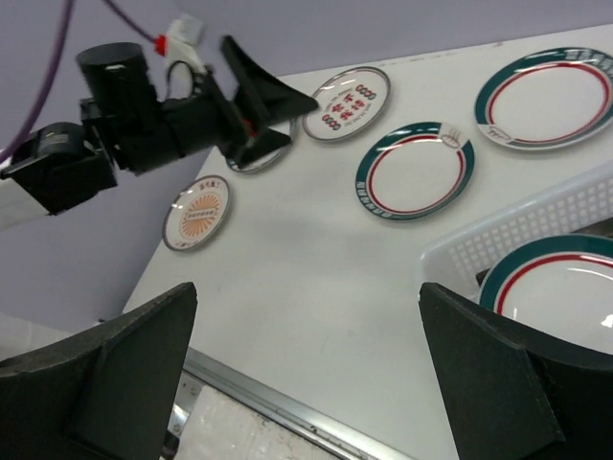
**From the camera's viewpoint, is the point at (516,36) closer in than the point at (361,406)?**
no

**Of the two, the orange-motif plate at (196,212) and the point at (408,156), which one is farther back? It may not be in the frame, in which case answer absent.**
the orange-motif plate at (196,212)

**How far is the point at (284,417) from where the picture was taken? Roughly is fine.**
21 in

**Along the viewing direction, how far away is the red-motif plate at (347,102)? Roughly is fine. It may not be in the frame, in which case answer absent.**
31 in

